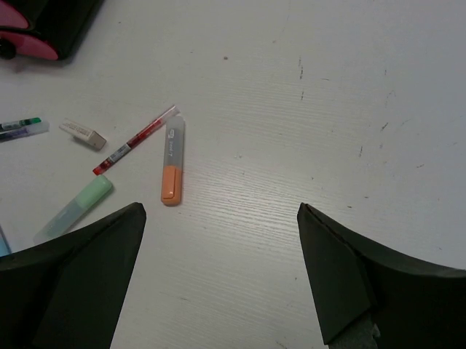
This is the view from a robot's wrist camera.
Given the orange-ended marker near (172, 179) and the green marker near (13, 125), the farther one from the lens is the green marker.
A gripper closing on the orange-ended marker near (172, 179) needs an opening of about 2 cm.
